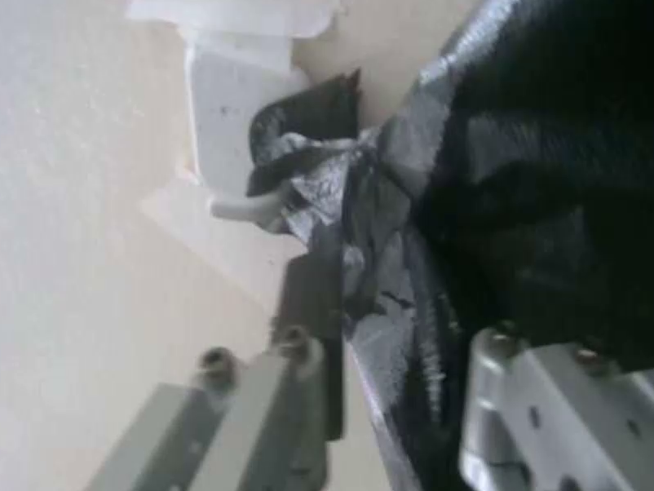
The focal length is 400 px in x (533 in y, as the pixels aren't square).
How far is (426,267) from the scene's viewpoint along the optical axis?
0.111m

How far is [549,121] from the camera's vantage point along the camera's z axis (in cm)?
9.3

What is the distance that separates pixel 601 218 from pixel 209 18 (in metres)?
0.141

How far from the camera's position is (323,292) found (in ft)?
0.353

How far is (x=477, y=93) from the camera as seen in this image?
0.319ft

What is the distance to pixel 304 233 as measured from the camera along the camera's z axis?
0.131m

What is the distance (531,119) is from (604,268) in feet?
0.114

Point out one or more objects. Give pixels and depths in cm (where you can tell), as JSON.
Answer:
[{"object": "hook", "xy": [227, 115], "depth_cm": 16.3}, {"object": "trash bag", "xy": [382, 311]}]

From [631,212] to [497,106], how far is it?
0.037m

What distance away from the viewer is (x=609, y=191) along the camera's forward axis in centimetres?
9.2

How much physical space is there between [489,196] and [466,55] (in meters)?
0.028

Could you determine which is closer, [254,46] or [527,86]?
[527,86]

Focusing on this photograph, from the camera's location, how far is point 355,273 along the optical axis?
0.426 feet

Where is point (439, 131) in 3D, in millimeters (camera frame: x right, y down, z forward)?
(30, -23, 105)

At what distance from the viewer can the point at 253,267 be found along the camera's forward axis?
0.758 feet

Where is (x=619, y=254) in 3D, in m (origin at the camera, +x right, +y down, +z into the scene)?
(0.073, 0.002, 0.095)

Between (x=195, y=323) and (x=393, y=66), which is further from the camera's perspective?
(x=195, y=323)

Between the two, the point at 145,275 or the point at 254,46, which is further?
the point at 145,275
